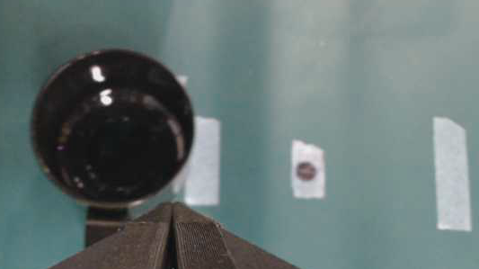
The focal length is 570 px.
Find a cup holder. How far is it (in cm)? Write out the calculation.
Pixel: (112, 127)
Edges: (67, 65), (158, 191)
Apparent size = sqrt((158 - 67)^2 + (191 - 65)^2) = 155 px
Actual size ≈ 7.7 cm
Depth = focal length * actual size / apparent size = 570 * 7.7 / 155 = 28.3 cm
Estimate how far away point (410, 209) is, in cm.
30.5
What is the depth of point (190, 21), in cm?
32.4
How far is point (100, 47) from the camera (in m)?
0.320
